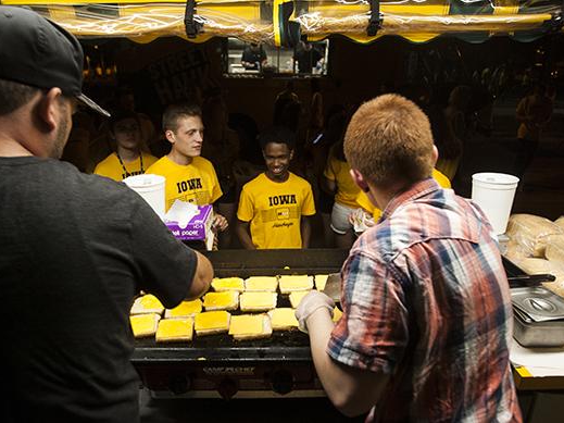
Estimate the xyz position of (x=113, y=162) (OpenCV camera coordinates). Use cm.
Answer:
(-161, -47, 385)

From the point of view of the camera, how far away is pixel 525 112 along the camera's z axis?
752 centimetres

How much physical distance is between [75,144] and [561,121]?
59.7 ft

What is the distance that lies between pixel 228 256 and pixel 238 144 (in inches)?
120

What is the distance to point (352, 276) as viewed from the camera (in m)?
1.29

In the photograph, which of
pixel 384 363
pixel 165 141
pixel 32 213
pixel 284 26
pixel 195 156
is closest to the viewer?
pixel 32 213

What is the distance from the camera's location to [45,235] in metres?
1.03

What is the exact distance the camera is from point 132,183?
8.11 feet

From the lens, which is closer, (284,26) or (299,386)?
(299,386)

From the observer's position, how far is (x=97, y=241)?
43.4 inches

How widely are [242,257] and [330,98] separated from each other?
5070mm

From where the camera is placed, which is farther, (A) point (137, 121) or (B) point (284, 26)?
(A) point (137, 121)

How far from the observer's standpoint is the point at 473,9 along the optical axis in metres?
2.63

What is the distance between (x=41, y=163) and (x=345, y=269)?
37.5 inches

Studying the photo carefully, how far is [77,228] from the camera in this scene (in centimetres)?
107

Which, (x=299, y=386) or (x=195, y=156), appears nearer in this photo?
(x=299, y=386)

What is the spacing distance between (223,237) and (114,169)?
121 centimetres

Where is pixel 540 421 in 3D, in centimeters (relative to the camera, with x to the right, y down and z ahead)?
(133, 108, 216)

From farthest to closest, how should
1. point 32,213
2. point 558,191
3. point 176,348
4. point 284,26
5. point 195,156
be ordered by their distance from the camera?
1. point 558,191
2. point 195,156
3. point 284,26
4. point 176,348
5. point 32,213

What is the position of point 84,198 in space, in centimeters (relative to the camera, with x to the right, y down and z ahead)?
(-54, -4, 110)

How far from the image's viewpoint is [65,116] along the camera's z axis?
122cm

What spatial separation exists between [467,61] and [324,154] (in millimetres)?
4468

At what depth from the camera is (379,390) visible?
52.5 inches
